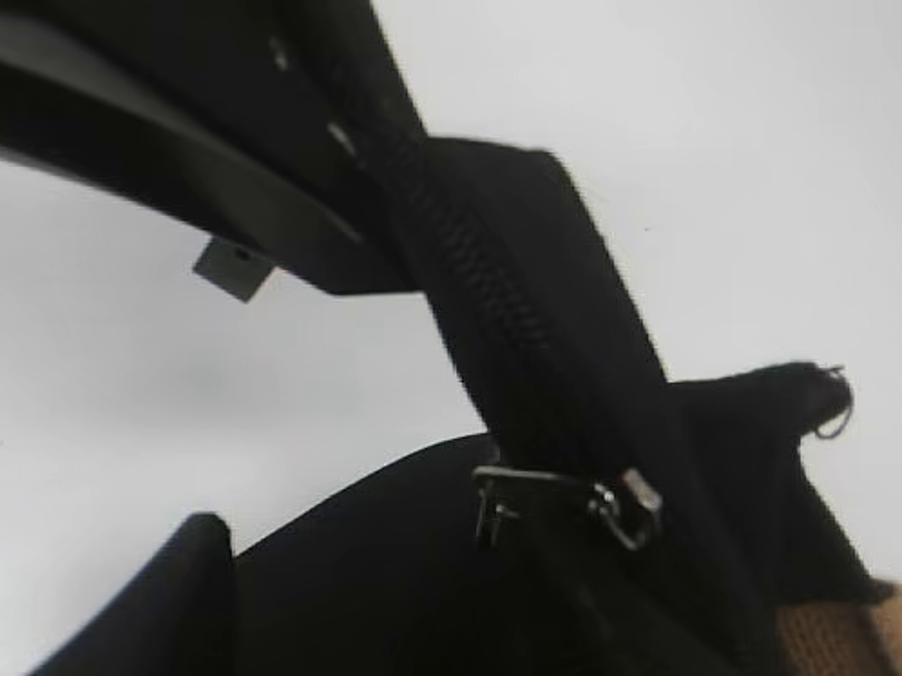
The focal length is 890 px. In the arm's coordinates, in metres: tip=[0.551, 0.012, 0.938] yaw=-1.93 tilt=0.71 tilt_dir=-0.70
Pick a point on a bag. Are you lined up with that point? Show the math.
Bag: at (647, 662)
Going straight down, the gripper lands at: (224, 605)
Gap right in the image ≈ 0.013 m
Gap up in the image ≈ -0.008 m
Image right, in the arm's axes = (cos(yaw), sin(yaw)) = (cos(-1.93), sin(-1.93)) = (-0.352, -0.936)
Image up, in the arm's axes = (-sin(yaw), cos(yaw)) = (0.936, -0.352)
Move = gap right × image right + gap up × image up = 0.013 × (-0.352, -0.936) + (-0.008) × (0.936, -0.352) = (-0.012, -0.009) m
Target = tip + move = (0.551, 0.012) + (-0.012, -0.009) = (0.539, 0.003) m
Length of the move = √((-0.012)² + (-0.009)²) = 0.015 m
Lined up (within 0.02 m)? 0.015 < 0.02, so yes
